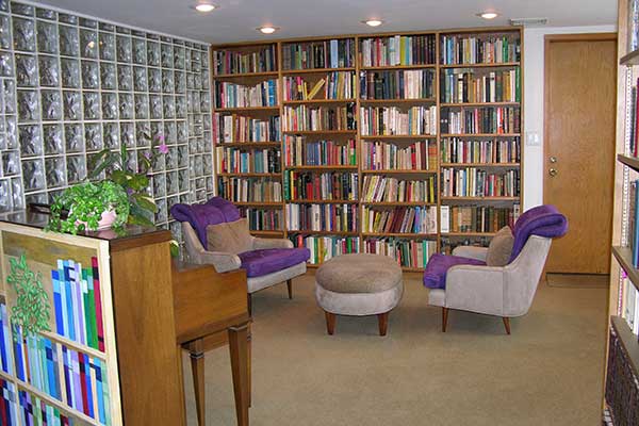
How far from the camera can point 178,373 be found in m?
2.52

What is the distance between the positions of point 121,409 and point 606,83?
17.5ft

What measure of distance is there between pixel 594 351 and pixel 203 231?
3.01 meters

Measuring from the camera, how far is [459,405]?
11.7 feet

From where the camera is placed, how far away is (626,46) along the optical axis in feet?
8.27

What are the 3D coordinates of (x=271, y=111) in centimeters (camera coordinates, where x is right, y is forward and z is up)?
(-50, 686, 104)

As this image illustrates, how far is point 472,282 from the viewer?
4.56 metres

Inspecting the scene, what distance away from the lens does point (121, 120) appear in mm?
5324

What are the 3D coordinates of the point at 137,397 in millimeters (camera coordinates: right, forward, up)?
(-640, 2359, -651)

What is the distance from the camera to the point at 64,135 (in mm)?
4719

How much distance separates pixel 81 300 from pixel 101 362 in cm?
23

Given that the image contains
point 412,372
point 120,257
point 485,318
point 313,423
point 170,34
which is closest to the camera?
point 120,257

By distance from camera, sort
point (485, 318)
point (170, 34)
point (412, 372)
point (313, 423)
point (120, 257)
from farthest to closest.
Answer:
point (170, 34)
point (485, 318)
point (412, 372)
point (313, 423)
point (120, 257)

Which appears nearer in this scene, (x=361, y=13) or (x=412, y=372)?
(x=412, y=372)

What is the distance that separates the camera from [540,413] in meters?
3.43

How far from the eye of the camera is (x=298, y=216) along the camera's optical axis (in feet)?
22.1

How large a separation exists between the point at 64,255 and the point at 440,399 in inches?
85.4

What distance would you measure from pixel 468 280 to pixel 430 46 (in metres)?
2.55

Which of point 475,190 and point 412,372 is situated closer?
point 412,372

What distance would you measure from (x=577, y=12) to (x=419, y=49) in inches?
57.8

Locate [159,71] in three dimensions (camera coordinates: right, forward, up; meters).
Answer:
(-1.39, 5.81, 1.23)

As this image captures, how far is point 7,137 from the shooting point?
167 inches
